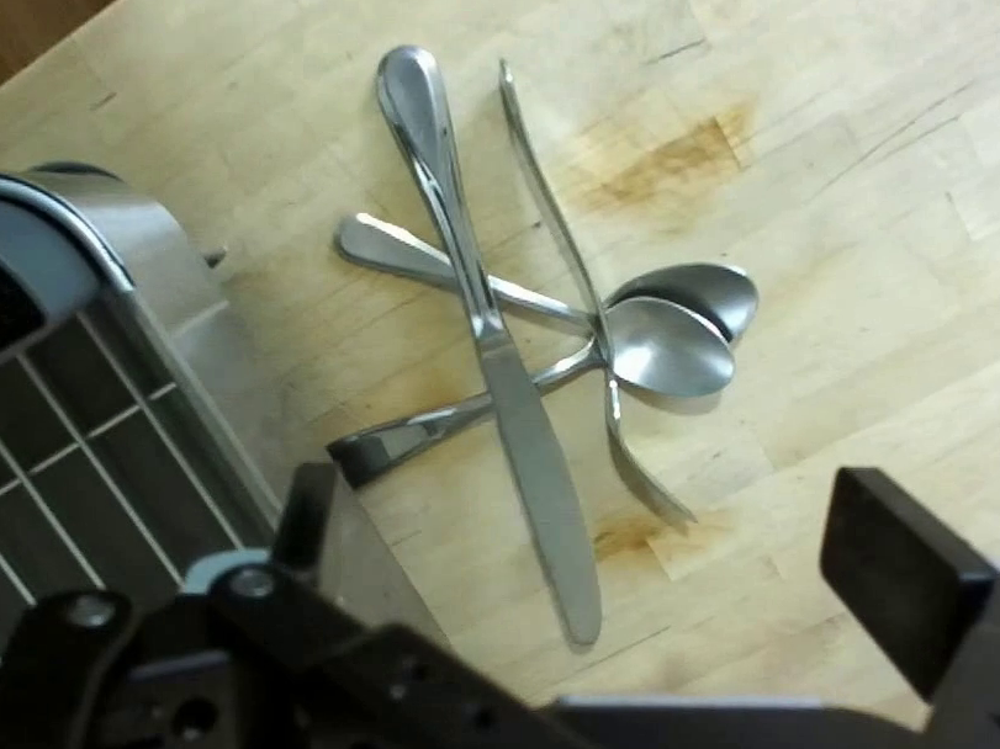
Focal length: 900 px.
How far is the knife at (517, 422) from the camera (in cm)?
38.1
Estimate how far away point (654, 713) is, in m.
0.095
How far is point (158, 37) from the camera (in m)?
0.360
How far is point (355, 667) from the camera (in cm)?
9.1
